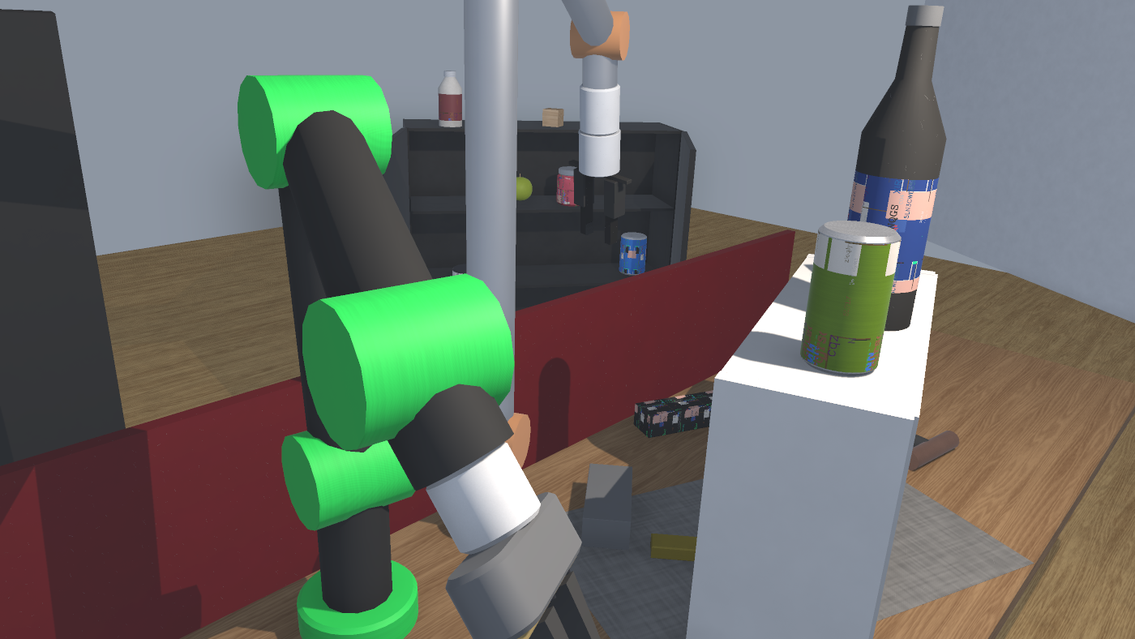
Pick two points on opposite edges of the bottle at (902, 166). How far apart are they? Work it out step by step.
Physical size ≈ 7.4 cm
Endpoints: (858, 158), (939, 173)
Size in the image = sqrt((939 - 858)^2 + (173 - 158)^2) = 82 px
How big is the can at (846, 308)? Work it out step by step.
Physical size ≈ 12.9 cm
Endpoints: (836, 374), (861, 222)
Size in the image = sqrt((861 - 836)^2 + (374 - 222)^2) = 154 px
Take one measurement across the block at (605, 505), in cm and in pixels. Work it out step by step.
Physical size ≈ 5.4 cm
Endpoints: (584, 504), (631, 508)
Size in the image = sqrt((631 - 584)^2 + (508 - 504)^2) = 47 px
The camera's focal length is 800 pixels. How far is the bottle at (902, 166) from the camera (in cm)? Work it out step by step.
Distance from the camera = focal length * physical size / size in the image = 800 * 7.4 / 82 = 72.2 cm
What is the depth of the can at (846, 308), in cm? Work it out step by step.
Distance from the camera = focal length * physical size / size in the image = 800 * 12.9 / 154 = 67.0 cm
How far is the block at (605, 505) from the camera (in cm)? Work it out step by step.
Distance from the camera = focal length * physical size / size in the image = 800 * 5.4 / 47 = 91.9 cm
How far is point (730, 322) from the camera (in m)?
1.708
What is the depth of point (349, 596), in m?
0.740
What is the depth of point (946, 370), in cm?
144.7
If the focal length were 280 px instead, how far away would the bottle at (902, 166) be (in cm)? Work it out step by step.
Distance from the camera = focal length * physical size / size in the image = 280 * 7.4 / 82 = 25.3 cm
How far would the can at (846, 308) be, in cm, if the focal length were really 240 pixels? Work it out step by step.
Distance from the camera = focal length * physical size / size in the image = 240 * 12.9 / 154 = 20.1 cm
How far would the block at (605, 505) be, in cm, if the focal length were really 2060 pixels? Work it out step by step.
Distance from the camera = focal length * physical size / size in the image = 2060 * 5.4 / 47 = 236.7 cm
